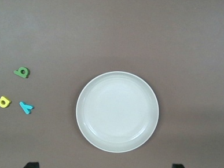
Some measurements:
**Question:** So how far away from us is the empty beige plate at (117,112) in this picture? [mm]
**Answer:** 555 millimeters

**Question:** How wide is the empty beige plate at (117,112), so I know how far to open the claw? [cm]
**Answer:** 19.8 centimeters

